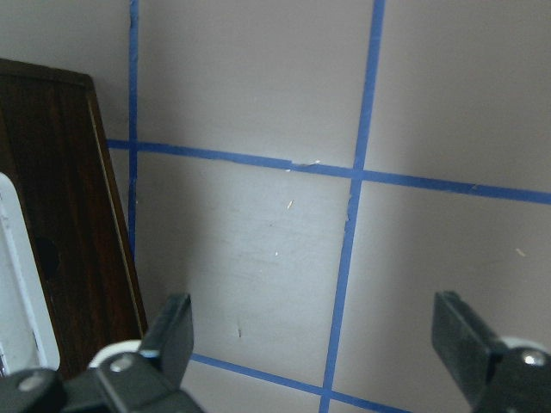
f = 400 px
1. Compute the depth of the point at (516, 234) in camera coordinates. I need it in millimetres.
341 mm
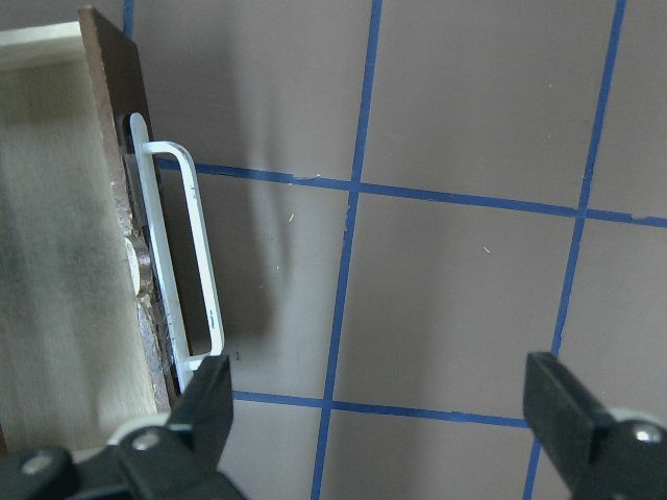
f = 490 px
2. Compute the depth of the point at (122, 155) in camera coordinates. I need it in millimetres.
309 mm
